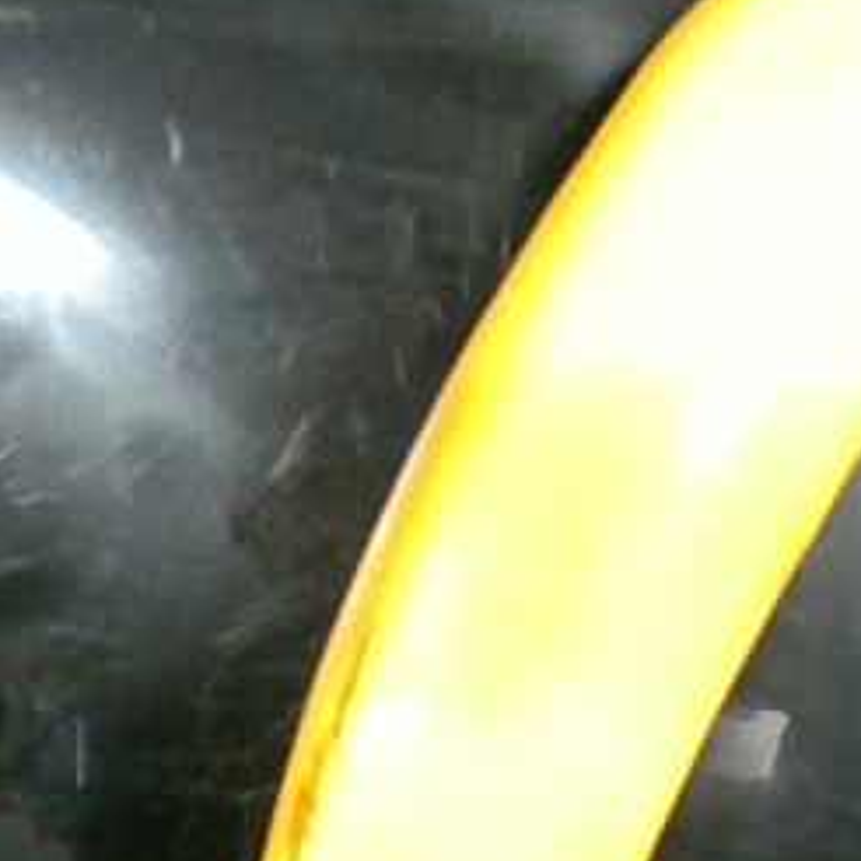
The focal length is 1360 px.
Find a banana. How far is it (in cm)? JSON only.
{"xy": [603, 621], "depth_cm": 11.7}
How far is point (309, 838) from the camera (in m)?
0.118
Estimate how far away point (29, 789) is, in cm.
15.3
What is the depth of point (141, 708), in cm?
15.3
